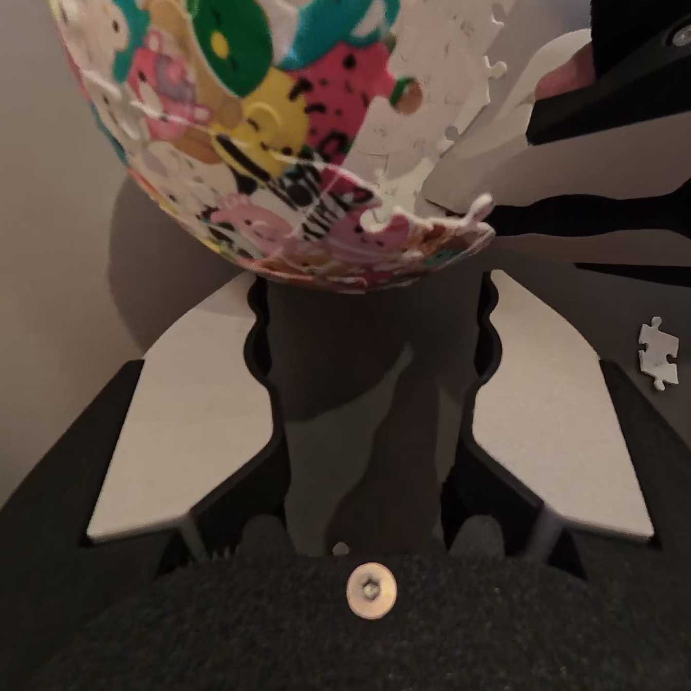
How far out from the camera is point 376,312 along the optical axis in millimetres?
176

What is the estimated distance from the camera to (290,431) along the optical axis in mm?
163

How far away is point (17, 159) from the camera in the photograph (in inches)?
5.70

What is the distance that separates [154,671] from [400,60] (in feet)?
0.501

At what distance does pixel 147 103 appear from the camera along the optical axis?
0.214 ft

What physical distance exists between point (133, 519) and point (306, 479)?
101mm

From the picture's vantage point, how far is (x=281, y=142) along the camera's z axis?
0.211 ft

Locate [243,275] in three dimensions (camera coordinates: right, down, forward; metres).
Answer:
(-0.029, -0.021, 0.120)

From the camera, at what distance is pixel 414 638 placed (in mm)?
48

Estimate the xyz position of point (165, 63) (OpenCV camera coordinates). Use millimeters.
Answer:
(-27, -43, 60)

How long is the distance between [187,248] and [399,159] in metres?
0.087

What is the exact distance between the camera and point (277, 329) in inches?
6.46

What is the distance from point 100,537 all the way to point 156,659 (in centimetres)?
2.2

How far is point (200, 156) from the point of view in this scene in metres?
0.069

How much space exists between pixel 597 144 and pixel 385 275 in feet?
0.202

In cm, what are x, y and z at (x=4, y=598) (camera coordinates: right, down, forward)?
(-4.2, 3.1, 5.9)

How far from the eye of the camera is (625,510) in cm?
6.1
